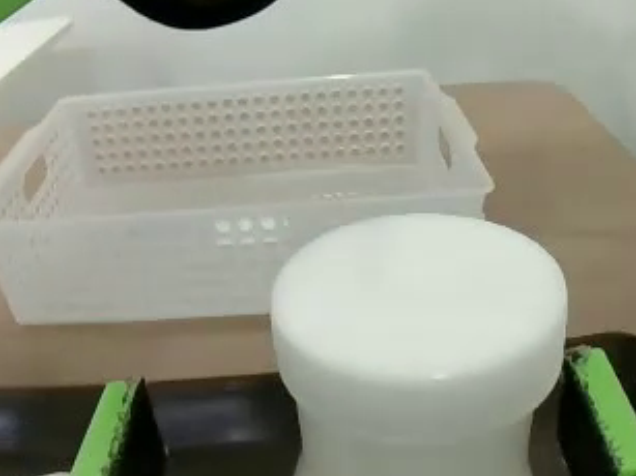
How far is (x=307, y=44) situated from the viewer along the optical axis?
4.428ft

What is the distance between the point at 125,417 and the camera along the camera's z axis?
0.129 metres

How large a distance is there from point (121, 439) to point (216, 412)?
0.664 feet

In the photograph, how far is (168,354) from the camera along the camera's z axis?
1.234ft

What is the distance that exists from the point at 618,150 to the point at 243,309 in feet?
1.074

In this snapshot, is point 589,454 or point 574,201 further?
point 574,201

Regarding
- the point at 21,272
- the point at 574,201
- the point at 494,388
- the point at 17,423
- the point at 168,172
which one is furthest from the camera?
the point at 168,172

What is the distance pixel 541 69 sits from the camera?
52.87 inches

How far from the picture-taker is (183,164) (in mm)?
570

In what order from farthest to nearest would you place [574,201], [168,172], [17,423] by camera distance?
[168,172]
[574,201]
[17,423]

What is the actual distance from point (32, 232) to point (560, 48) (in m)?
1.168

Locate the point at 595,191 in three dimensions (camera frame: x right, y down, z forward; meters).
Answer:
(0.192, -0.030, 0.496)

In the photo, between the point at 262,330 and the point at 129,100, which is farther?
the point at 129,100

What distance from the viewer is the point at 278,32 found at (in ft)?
4.405

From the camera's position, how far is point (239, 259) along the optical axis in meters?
0.391

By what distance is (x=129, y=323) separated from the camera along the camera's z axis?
39.9 centimetres

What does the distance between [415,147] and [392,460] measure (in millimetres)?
433

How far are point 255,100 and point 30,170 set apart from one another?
0.175 meters

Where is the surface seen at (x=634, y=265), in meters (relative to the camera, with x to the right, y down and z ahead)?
(0.187, 0.019, 0.417)

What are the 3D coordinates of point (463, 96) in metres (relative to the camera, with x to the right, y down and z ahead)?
(0.132, -0.128, 0.665)

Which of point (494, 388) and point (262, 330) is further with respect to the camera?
point (262, 330)

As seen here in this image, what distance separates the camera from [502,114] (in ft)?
2.029

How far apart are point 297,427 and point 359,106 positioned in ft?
0.987
